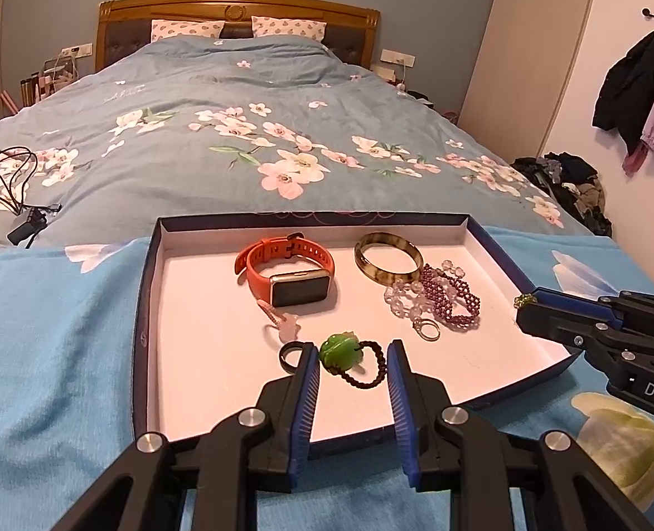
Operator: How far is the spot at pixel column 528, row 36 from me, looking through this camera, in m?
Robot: Roughly 1.574 meters.
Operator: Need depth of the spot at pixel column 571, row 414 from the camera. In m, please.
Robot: Roughly 0.193 meters.
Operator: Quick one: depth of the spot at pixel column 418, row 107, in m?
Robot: Roughly 1.224 meters.
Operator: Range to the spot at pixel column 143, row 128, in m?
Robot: Roughly 0.573 meters.
